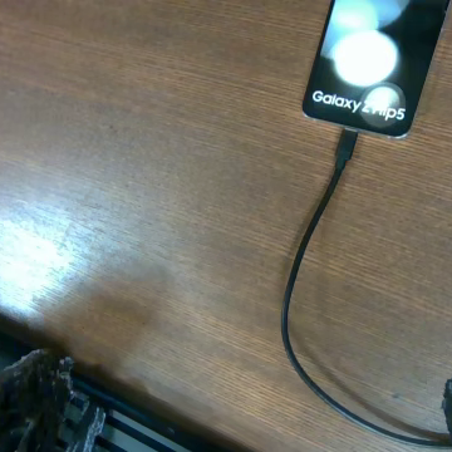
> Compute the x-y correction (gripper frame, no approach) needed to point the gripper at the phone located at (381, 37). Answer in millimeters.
Move the gripper 74 mm right and 73 mm up.
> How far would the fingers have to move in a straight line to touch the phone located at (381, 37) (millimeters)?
The gap is 233 mm.
